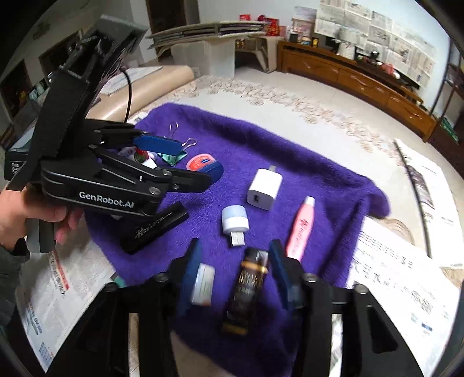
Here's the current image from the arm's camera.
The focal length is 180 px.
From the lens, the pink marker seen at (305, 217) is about 0.16 m away.
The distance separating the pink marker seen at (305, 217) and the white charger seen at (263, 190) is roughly 0.05 m.
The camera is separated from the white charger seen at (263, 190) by 0.16 m.
